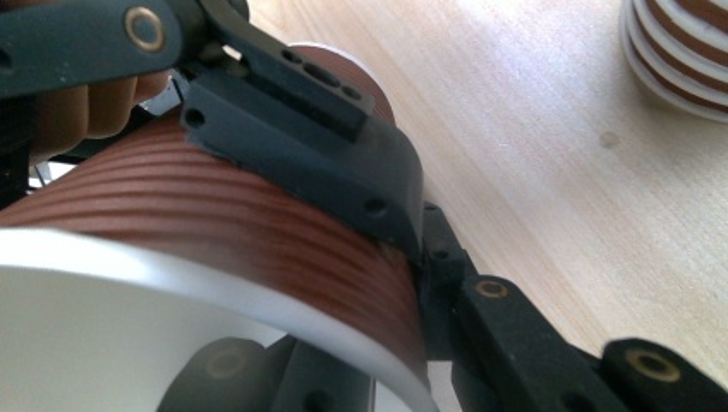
[request] Check: pixel column 709, row 263 nearer than 27 centimetres to camera? Reply YES or NO.
[reply] YES.
[request] How much distance separates the camera from pixel column 655, row 95? Answer in a sentence.
[reply] It's about 13.2 centimetres away.
[request] What depth does the camera see the cup at column 213, row 232 at? Answer in a sentence. Don't guess: give absent if it isn't shown.
[reply] The cup at column 213, row 232 sits about 5.4 centimetres away.
